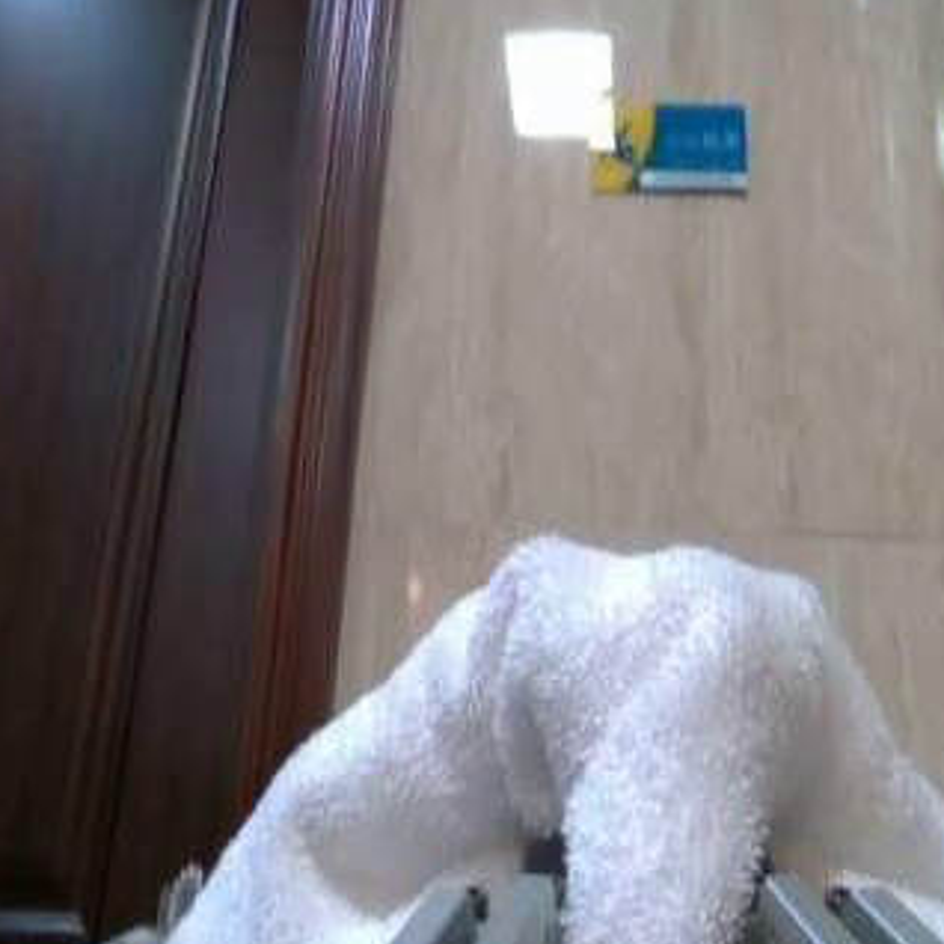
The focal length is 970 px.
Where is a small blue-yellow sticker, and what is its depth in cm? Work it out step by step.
Location: (681, 149)
Endpoints: (615, 145), (746, 145)
Size in pixels = 746 − 615 = 131 px
Real size ≈ 9.9 cm
Distance from the camera = focal length × real size / size in pixels = 970 × 9.9 / 131 = 73.3 cm
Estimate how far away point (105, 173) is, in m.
0.859
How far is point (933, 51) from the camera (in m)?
0.747
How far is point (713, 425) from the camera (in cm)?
65.8
